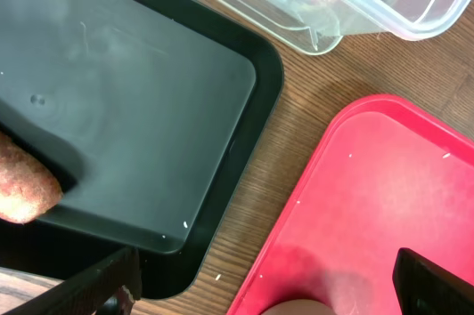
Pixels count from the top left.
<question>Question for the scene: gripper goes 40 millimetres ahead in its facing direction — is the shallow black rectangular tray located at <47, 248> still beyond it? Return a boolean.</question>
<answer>True</answer>
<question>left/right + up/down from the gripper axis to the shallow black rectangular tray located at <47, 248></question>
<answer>It's 0.148 metres left and 0.065 metres down.</answer>
